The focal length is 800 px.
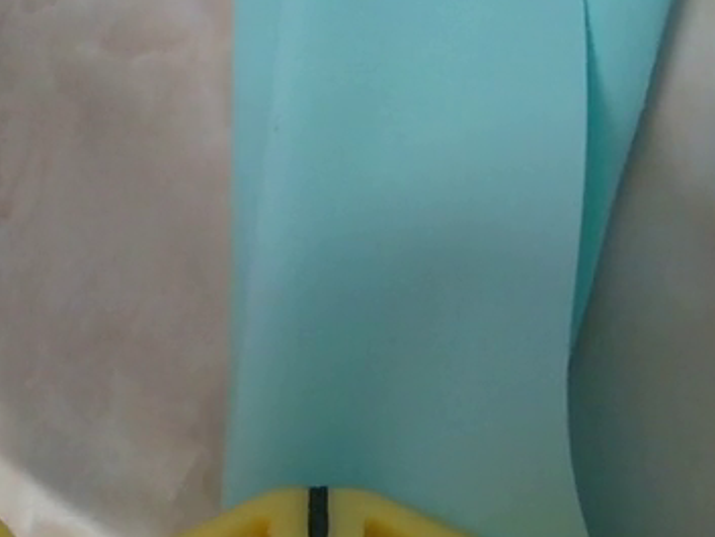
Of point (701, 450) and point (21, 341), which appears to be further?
point (21, 341)

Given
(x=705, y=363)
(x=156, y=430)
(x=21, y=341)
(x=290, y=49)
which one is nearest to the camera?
(x=705, y=363)

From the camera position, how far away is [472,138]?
0.084m

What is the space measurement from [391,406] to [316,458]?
1.4 centimetres

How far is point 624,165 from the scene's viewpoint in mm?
77

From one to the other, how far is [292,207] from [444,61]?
2.7 centimetres

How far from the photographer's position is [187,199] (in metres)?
0.123

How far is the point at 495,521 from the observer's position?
0.271 feet

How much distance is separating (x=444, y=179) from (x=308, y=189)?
1.9 centimetres

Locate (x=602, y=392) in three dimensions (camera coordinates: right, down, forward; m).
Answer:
(0.024, 0.012, 0.079)

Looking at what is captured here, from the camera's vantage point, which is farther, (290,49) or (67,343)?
(67,343)

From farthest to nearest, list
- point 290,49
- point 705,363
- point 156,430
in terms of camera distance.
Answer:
point 156,430 > point 290,49 > point 705,363

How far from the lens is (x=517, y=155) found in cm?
8.1

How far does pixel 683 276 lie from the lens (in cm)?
7.3

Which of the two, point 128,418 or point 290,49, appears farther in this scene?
point 128,418

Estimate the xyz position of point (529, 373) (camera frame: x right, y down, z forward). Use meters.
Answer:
(0.017, 0.010, 0.081)

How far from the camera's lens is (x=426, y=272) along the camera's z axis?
88 millimetres

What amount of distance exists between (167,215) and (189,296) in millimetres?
14

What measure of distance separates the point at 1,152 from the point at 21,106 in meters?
0.013

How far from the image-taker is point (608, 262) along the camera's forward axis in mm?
78

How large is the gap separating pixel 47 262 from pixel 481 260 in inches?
4.01

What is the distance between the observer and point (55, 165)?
5.98 inches

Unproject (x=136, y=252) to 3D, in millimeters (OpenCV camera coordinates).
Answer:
(-37, -3, 133)
